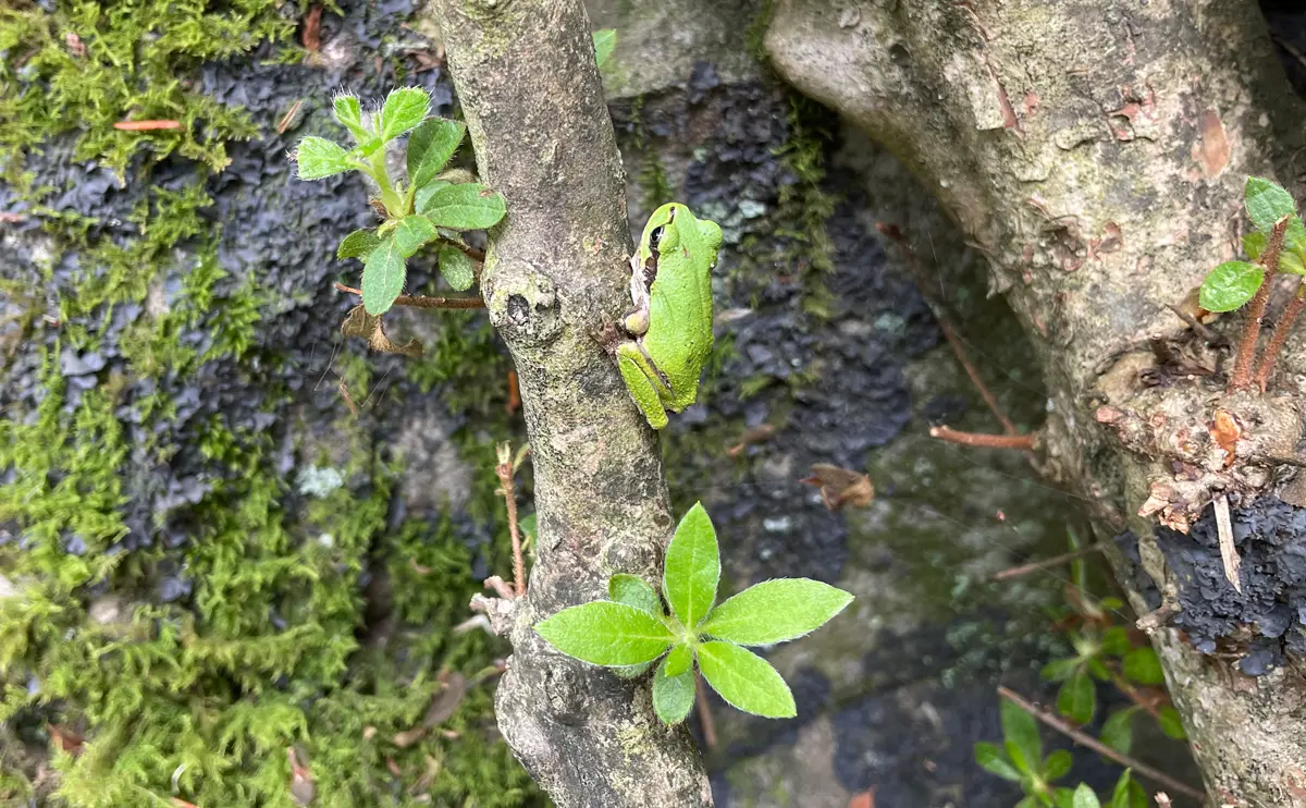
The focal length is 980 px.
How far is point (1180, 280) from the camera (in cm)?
14.2
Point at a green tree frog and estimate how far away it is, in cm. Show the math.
Pixel: (668, 313)
Endpoints: (653, 428), (681, 206)
Size in pixels = √((681 − 653)² + (428 − 206)²) = 224 px
True size ≈ 3.6 cm
Distance from the camera = focal length × true size ÷ size in pixels = 980 × 3.6 ÷ 224 = 15.8 cm
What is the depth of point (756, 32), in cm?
18.6
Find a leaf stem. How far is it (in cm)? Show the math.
Pixel: (1099, 747)
Endpoints: (998, 692), (1204, 799)
Size in pixels = √((1204 − 998)² + (799 − 692)²) = 232 px
True size ≈ 4.8 cm
Distance from the camera = focal length × true size ÷ size in pixels = 980 × 4.8 ÷ 232 = 20.3 cm
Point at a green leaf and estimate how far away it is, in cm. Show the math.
Pixel: (775, 611)
Endpoints: (699, 629), (850, 595)
Size in pixels = √((850 − 699)² + (629 − 595)²) = 155 px
True size ≈ 2.1 cm
Distance from the camera = focal length × true size ÷ size in pixels = 980 × 2.1 ÷ 155 = 13.3 cm
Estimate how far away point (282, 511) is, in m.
0.191
